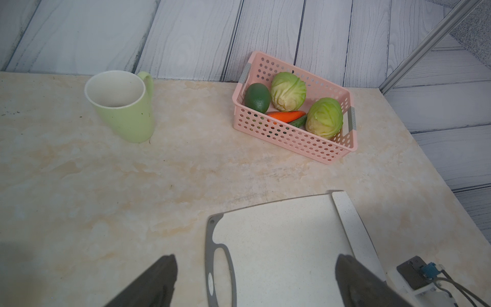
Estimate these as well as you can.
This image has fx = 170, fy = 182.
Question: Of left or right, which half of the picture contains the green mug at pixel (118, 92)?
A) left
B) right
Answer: A

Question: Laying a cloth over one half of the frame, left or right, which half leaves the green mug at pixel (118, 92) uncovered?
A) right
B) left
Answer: A

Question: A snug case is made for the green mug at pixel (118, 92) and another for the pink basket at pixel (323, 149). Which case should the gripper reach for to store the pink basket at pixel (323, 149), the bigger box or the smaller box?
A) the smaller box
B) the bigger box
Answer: B

